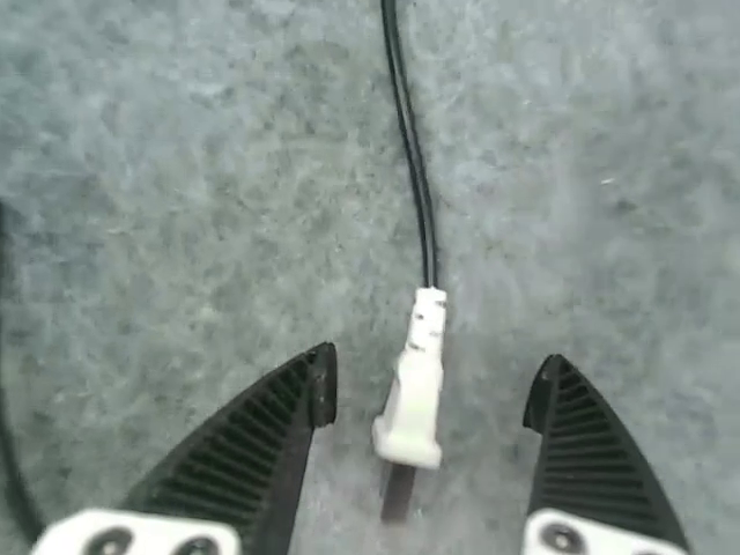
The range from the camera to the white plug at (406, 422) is 0.120 m.
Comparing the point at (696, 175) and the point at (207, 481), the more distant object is the point at (696, 175).
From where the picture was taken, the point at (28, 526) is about 0.123 m away.
